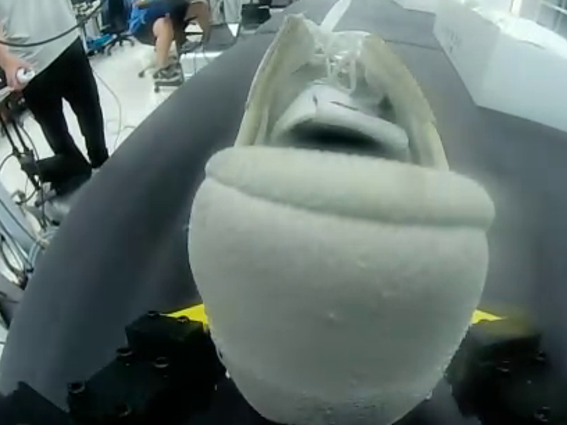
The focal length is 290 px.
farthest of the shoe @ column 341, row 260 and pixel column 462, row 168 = pixel column 462, row 168
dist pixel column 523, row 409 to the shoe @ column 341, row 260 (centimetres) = 5.8
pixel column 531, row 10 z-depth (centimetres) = 229.9
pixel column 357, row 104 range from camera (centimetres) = 8.9
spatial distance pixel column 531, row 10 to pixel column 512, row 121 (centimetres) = 473.3
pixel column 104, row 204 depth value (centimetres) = 20.4
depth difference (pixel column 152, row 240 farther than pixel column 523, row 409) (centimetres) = 14.0
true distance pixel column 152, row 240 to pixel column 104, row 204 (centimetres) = 6.7
